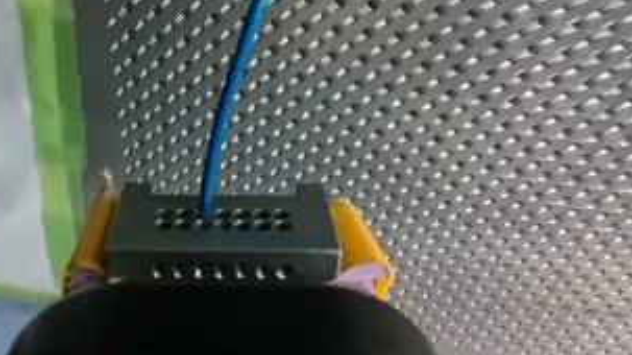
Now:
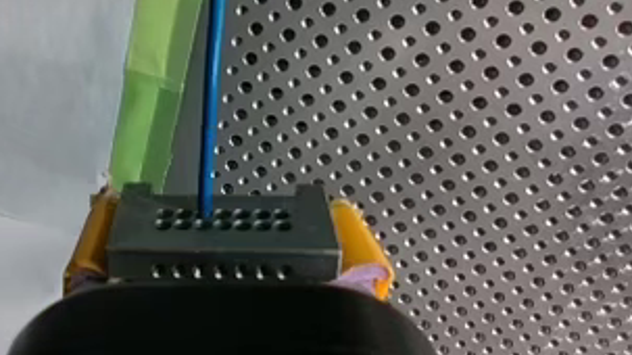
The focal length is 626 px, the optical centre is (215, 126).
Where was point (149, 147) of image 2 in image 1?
[57, 73]
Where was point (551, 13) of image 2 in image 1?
out of view
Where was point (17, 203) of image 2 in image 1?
out of view
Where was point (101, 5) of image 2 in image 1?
out of view
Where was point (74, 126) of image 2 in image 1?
out of view
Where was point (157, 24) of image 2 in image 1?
out of view
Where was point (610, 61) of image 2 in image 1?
out of view
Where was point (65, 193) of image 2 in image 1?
out of view
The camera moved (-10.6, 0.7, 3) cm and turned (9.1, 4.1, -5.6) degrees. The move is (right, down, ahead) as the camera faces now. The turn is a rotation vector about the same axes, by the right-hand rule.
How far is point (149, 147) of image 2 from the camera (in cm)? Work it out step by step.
Match in image 1: (57, 73)
Lens distortion: small
Without the rotation = (57, 73) rotated by (-9.1, -4.1, 5.6) degrees = (10, 155)
Shift in x = 10 − 149 = -139 px
Pixels from centre = 10 − 215 = -205 px
Depth = (focal length × move right − pixels from centre × move ahead) / shift = (626 × (-10.6) − (-205) × 3) / (-139) = (-6635.6 − (-615)) / (-139) = -6020.6 / (-139) = 43.3 cm
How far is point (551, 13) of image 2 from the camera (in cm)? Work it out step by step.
Match in image 1: out of view, so can't triangulate
Estimated depth ≈ 35.3 cm
